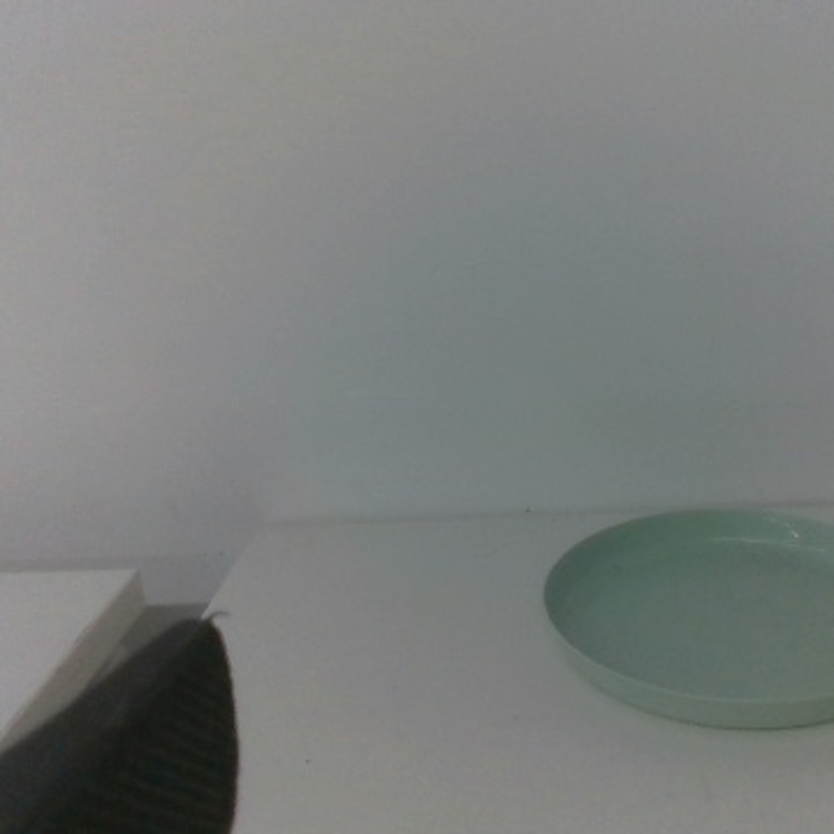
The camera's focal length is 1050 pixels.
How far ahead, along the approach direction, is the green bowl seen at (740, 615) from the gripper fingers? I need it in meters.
Approximately 0.343m.

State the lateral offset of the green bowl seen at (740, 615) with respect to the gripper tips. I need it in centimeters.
Something like 10.5cm to the right.

